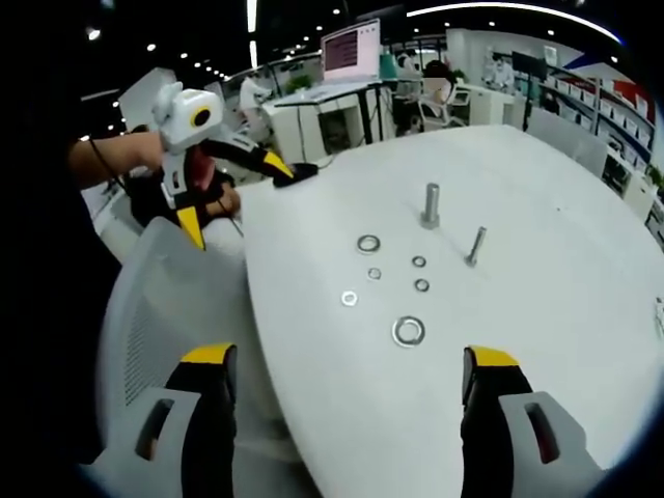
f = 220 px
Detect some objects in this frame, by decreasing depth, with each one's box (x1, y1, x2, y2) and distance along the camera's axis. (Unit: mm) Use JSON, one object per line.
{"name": "white desk", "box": [459, 84, 525, 129], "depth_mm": 1855}
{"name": "white office chair", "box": [418, 79, 470, 132], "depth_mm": 1740}
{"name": "white desk", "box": [262, 82, 395, 164], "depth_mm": 1714}
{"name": "metal washer", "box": [357, 234, 381, 254], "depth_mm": 308}
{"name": "metal bolt", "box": [420, 184, 440, 229], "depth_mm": 297}
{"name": "metal bolt", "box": [465, 227, 487, 268], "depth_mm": 246}
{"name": "metal washer", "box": [392, 316, 425, 348], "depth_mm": 218}

